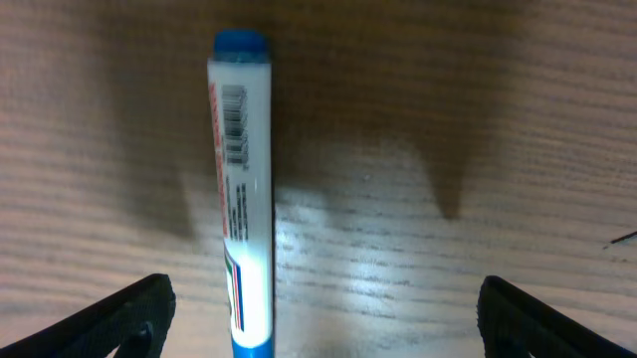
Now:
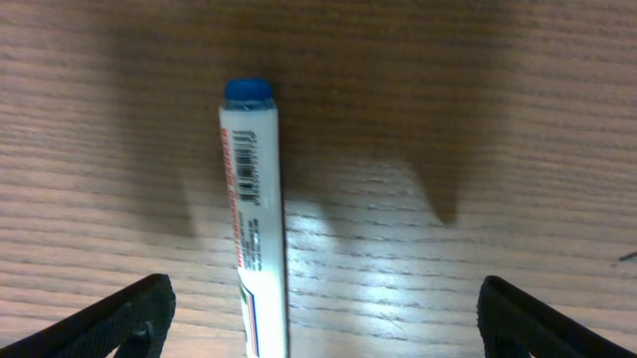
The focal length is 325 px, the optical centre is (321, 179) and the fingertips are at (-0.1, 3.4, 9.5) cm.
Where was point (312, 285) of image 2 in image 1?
[301, 259]
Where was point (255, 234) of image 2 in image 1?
[242, 200]
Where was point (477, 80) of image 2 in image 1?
[483, 46]
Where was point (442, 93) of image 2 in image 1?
[447, 60]
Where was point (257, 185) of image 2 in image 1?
[246, 145]
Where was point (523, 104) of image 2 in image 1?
[530, 76]
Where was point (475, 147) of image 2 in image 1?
[478, 120]
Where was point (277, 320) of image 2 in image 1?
[262, 294]
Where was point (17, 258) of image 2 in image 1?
out of view
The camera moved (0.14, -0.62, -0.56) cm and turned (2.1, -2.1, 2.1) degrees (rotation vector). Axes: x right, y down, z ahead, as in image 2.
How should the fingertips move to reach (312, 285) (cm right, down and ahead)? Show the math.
Same point in image 1: (301, 259)
Lens distortion: small
With the camera's turn undone = (301, 259) rotated by (-2.1, 2.1, -2.1) degrees = (316, 272)
Disparity in y = 272 − 285 = -13 px
Pixels from centre = 272 − 179 = 93 px
Depth = (focal length × move down − pixels from centre × move ahead) ÷ disparity = (325 × (-0.62) − 93 × (-0.56)) ÷ (-13) = (-201.5 − (-52.08)) ÷ (-13) = -149.42 ÷ (-13) = 11.5 cm
Right of the camera = (x − centre x) × depth ÷ focal length = (312 − 321) × 11.5 ÷ 325 = -0.3 cm
Down from the camera = (y − centre y) × depth ÷ focal length = (285 − 179) × 11.5 ÷ 325 = 3.8 cm
From the fingertips = (right, down, depth) − fingertips = (-0.3, 3.8, 11.5) − (-0.1, 3.4, 9.5) = (-0.2, 0.4, 2.0) cm
Is that point where the fingertips would close? no
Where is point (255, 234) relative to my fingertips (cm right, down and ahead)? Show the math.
Same point in image 1: (242, 200)
Lens distortion: small
With the camera's turn undone = (242, 200) rotated by (-2.1, 2.1, -2.1) degrees = (255, 214)
Disparity in y = 214 − 234 = -20 px
Pixels from centre = 214 − 179 = 35 px
Depth = (focal length × move down − pixels from centre × move ahead) ÷ disparity = (325 × (-0.62) − 35 × (-0.56)) ÷ (-20) = (-201.5 − (-19.6)) ÷ (-20) = -181.9 ÷ (-20) = 9.1 cm
Right of the camera = (x − centre x) × depth ÷ focal length = (255 − 321) × 9.1 ÷ 325 = -1.8 cm
Down from the camera = (y − centre y) × depth ÷ focal length = (234 − 179) × 9.1 ÷ 325 = 1.5 cm
From the fingertips = (right, down, depth) − fingertips = (-1.8, 1.5, 9.1) − (-0.1, 3.4, 9.5) = (-1.7, -1.9, -0.4) cm
Is that point where the fingertips would close? no
